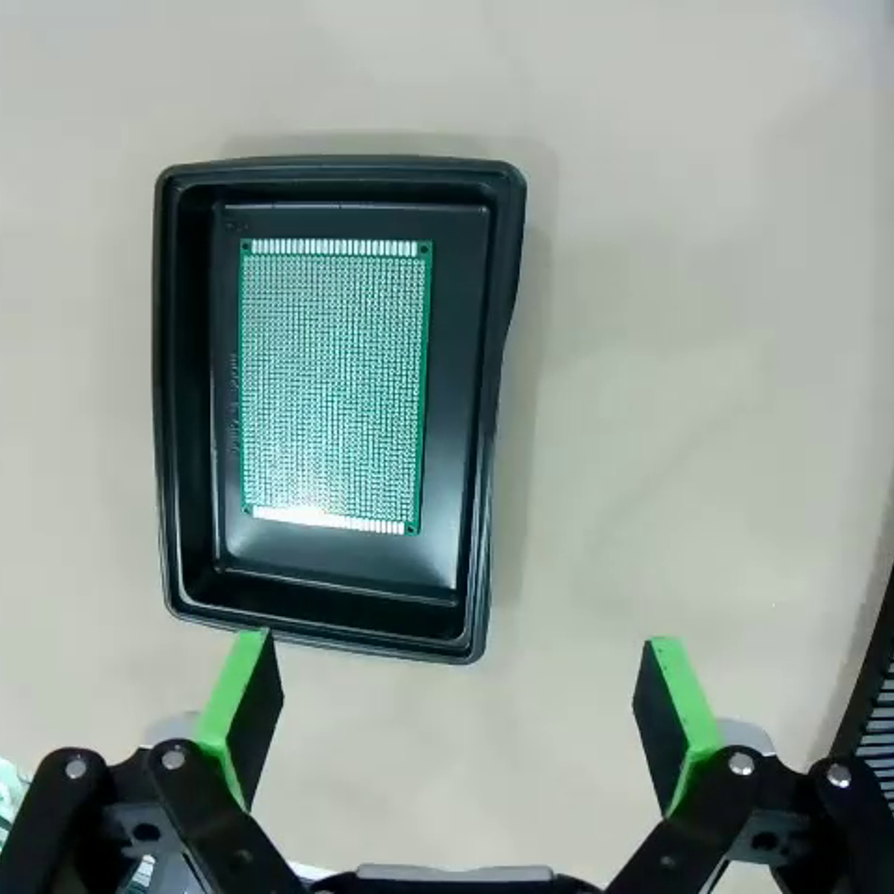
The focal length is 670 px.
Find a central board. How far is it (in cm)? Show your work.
Location: (334, 386)
Opposite edges: (325, 525), (336, 239)
Size in pixels = √((336 − 325)² + (525 − 239)²) = 286 px
Physical size ≈ 12.0 cm
Distance from the camera = focal length × physical size ÷ size in pixels = 670 × 12.0 ÷ 286 = 28.1 cm
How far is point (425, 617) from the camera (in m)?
0.27
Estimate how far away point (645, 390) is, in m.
0.25
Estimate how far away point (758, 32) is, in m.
0.20
